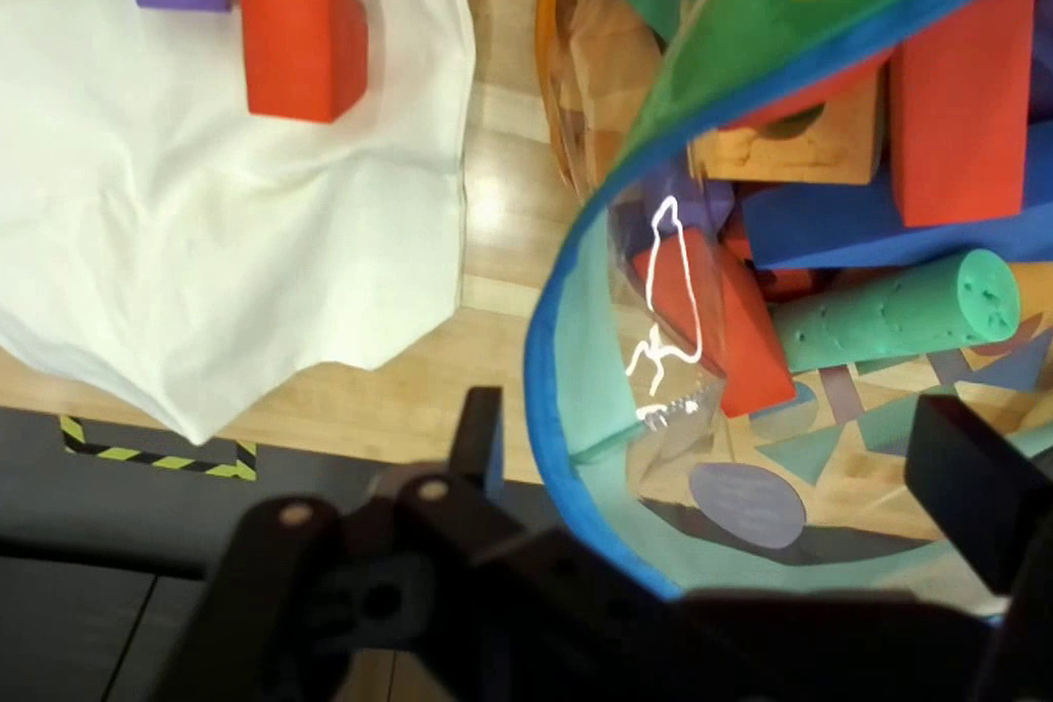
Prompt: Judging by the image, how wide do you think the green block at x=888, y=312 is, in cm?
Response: It measures about 3.7 cm.

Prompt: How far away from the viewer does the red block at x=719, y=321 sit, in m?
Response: 0.346 m.

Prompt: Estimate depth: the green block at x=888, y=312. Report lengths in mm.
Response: It's roughly 320 mm from the lens.

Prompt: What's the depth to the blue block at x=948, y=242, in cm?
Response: The camera is 30.4 cm from the blue block at x=948, y=242.

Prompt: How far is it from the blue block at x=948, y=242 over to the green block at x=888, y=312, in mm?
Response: Straight line: 37 mm.

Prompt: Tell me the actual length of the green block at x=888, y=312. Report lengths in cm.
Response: About 10.7 cm.

